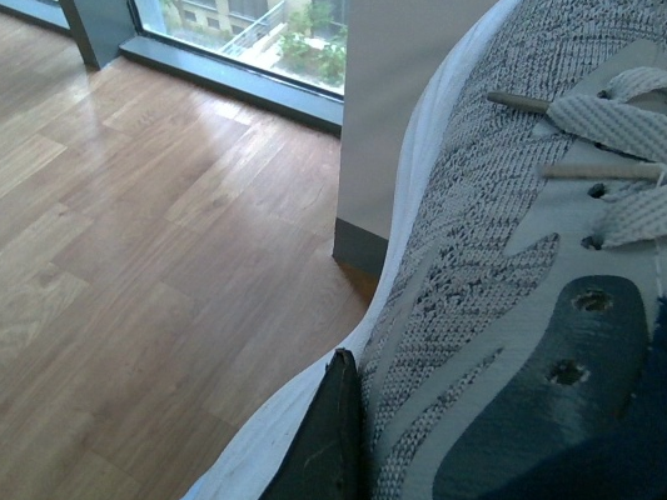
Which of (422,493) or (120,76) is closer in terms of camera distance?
(422,493)

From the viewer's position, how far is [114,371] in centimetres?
83.1

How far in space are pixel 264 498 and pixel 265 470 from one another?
57 millimetres

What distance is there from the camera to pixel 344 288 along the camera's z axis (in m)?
0.954

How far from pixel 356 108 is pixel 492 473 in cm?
68.6

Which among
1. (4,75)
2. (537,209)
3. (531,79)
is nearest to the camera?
(537,209)

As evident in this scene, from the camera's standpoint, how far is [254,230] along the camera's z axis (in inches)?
41.16

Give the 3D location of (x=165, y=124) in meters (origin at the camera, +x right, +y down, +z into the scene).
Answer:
(-0.434, -0.325, 1.278)

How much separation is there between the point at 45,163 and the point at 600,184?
1.331m

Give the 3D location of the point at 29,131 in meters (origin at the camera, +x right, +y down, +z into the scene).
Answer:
(-0.784, -0.305, 1.252)

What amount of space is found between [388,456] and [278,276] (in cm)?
90.5

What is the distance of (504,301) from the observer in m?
0.078

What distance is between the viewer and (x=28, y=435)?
0.760m

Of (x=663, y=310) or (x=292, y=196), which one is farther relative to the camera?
(x=292, y=196)

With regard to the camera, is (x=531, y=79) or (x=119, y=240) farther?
(x=119, y=240)

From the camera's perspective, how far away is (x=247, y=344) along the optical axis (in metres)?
0.870

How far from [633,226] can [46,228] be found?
1.166m

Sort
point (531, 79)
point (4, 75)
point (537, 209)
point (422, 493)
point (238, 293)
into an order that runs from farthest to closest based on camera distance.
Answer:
point (4, 75) > point (238, 293) > point (531, 79) > point (537, 209) > point (422, 493)

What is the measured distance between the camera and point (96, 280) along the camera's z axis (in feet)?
3.131

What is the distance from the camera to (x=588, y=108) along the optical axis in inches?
3.71

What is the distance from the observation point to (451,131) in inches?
4.70

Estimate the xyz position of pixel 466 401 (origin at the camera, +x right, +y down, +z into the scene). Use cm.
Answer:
(1.9, 2.1, 7.0)

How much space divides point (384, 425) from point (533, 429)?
23 mm
